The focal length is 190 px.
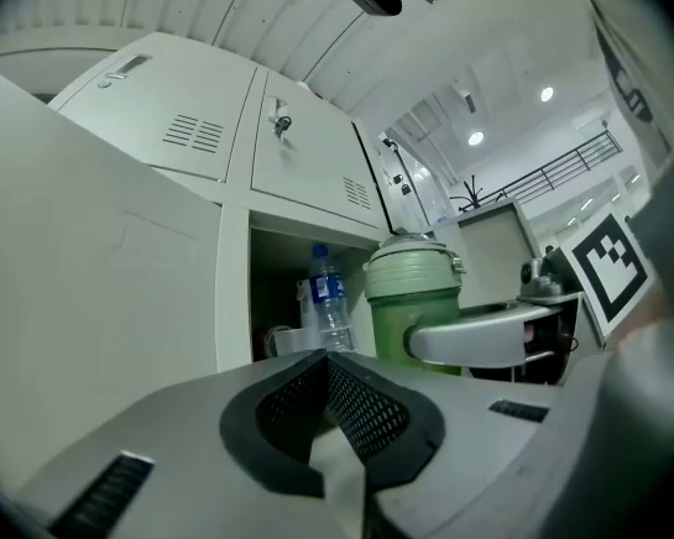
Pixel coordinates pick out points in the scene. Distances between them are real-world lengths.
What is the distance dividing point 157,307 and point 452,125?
19.164 feet

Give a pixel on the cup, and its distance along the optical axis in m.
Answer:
(416, 299), 0.133 m

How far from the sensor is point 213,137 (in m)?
0.178

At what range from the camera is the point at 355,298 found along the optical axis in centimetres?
41.8

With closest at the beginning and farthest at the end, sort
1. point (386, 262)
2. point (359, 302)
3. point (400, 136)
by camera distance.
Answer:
point (386, 262) → point (359, 302) → point (400, 136)

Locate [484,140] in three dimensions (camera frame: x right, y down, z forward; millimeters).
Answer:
(4279, -3608, 3865)

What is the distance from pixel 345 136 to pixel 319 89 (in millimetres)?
1323

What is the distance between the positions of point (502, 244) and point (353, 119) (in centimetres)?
56.2

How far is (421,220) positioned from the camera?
0.563 meters

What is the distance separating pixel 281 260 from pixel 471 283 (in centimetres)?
37.6

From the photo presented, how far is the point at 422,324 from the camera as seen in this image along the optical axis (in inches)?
5.11

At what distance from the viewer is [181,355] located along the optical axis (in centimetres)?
10.4

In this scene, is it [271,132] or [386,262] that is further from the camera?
[271,132]

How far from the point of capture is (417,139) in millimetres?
3834

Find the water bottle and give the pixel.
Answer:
(332,304)

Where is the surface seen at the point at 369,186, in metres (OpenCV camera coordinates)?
(0.075, -0.191, 0.402)

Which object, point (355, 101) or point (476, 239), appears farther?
point (355, 101)

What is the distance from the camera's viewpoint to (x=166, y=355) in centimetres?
9.4

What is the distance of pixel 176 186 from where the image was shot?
0.121 m
